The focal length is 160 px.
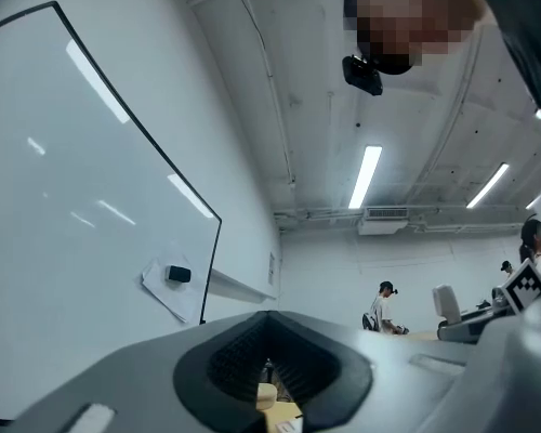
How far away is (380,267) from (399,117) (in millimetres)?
2863

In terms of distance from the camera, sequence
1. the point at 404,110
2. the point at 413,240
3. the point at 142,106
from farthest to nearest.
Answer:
the point at 413,240
the point at 404,110
the point at 142,106

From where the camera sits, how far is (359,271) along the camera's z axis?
122.16 inches

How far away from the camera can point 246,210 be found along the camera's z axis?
6.162 ft

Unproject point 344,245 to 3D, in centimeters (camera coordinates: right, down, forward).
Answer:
(169.5, 63.3, 349.4)

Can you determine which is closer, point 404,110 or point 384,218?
point 404,110

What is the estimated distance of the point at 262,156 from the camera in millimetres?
2332

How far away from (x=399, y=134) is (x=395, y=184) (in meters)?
1.080

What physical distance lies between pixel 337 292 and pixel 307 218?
1.661 meters

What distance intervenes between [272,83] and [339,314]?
3.746m

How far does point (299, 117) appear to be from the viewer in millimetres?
2003

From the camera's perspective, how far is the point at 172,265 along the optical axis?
544mm

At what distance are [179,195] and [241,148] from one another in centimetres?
143.4

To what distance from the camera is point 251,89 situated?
1598 millimetres

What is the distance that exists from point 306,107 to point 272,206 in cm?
183.9

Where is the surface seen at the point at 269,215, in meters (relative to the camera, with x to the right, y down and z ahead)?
(-0.010, -0.012, 3.004)

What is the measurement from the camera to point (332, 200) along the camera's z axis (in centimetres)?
323.6

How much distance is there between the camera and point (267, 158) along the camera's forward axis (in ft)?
7.750

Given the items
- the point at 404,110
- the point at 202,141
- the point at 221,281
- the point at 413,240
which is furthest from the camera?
the point at 413,240

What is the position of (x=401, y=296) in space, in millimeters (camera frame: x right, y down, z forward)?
(2746, 1588, 2596)

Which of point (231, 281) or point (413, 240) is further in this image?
point (413, 240)

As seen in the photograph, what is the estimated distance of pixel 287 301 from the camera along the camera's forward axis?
3.119 m

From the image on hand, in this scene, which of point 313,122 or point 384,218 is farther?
point 384,218
